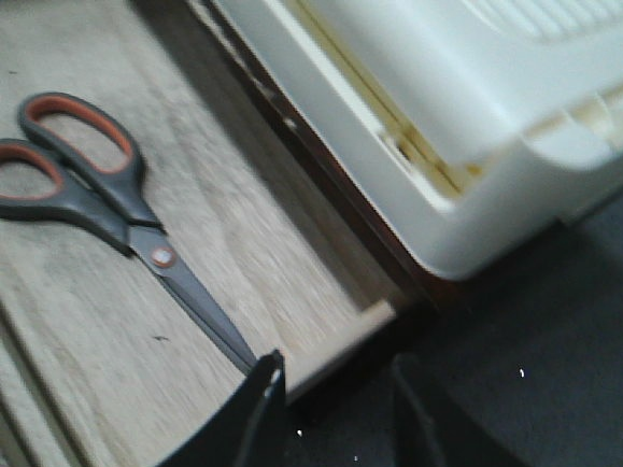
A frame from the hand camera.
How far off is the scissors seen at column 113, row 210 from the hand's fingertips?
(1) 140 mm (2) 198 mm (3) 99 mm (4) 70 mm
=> (2) 198 mm
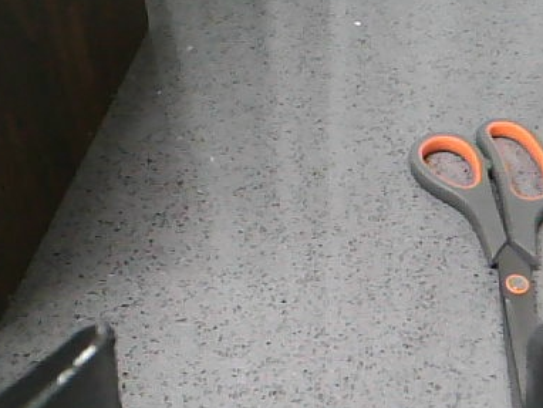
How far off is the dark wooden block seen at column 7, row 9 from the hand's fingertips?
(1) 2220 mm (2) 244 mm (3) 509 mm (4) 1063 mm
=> (2) 244 mm
